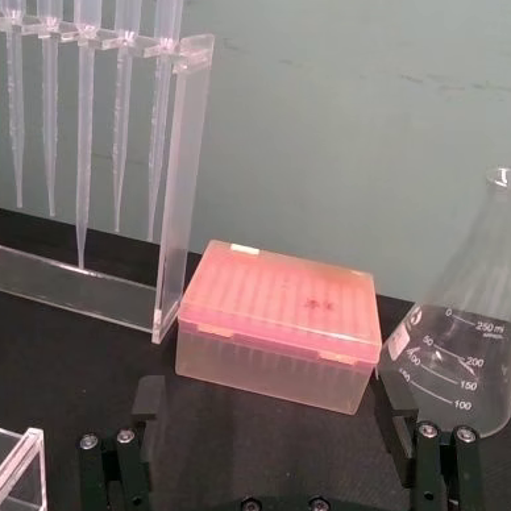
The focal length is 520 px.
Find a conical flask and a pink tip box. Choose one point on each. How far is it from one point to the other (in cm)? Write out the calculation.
Conical flask: at (453, 347), depth ~ 28.6 cm
Pink tip box: at (275, 325), depth ~ 29.4 cm
Difference in the image plane ~ 9.9 cm
Depth difference = 29.4 - 28.6 = 0.8 cm
Straight-line distance = sqrt(difference in the image plane**2 + depth difference**2) = sqrt(9.9**2 + 0.8**2) = 9.9 cm
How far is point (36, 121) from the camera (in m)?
0.75
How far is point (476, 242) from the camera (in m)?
0.29
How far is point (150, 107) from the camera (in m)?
0.71
